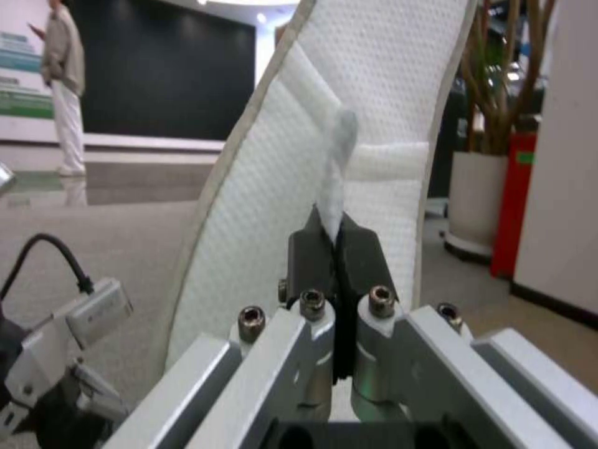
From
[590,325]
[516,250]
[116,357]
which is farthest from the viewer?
[516,250]

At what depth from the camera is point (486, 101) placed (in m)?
1.720

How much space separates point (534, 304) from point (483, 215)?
1.593ft

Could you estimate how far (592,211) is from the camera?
3.735ft

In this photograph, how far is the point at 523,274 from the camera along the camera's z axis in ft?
4.393

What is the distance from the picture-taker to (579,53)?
1.157 meters

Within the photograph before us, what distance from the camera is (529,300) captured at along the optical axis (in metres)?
1.296

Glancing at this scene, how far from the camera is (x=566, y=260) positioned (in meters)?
1.209

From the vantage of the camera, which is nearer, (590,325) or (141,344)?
(141,344)

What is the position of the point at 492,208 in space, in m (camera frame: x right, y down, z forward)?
(1.066, -0.060, 1.634)

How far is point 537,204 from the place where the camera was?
1.290 meters

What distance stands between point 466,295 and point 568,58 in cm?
81.8

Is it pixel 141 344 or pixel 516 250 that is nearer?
pixel 141 344

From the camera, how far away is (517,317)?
112.5 centimetres

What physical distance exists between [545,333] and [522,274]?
362 millimetres

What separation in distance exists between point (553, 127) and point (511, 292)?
1.806 feet

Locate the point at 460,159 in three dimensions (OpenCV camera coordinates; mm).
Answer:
(934, -278, 1725)

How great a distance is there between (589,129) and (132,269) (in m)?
1.938

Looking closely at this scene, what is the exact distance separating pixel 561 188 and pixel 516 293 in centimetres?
37.8

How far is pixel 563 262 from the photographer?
3.994ft

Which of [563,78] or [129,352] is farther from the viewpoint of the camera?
[563,78]

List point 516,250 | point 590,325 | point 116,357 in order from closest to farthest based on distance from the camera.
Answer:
point 116,357 → point 590,325 → point 516,250

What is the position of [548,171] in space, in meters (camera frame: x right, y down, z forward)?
(1.057, -0.163, 1.251)
